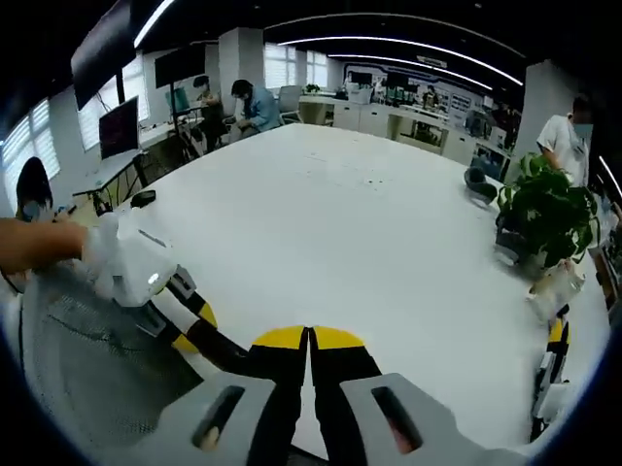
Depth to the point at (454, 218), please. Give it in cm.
That's 43.4cm.

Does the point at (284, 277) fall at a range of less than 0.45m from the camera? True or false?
True.

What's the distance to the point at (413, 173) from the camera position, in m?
Somewhere near 0.624m.

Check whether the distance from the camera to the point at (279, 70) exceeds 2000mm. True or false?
True.

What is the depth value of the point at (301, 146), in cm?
Around 78.9cm.

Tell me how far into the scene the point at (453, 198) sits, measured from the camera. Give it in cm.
51.2cm, roughly.

